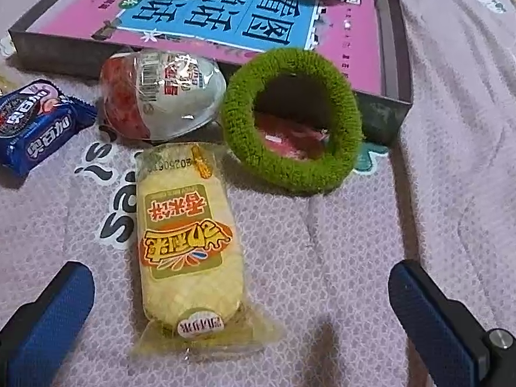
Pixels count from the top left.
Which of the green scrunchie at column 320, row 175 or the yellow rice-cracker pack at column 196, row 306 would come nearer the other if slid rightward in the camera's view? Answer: the yellow rice-cracker pack
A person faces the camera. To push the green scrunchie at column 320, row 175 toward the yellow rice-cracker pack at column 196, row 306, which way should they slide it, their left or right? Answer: right
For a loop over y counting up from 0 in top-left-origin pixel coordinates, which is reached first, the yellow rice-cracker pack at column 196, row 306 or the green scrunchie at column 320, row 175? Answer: the green scrunchie
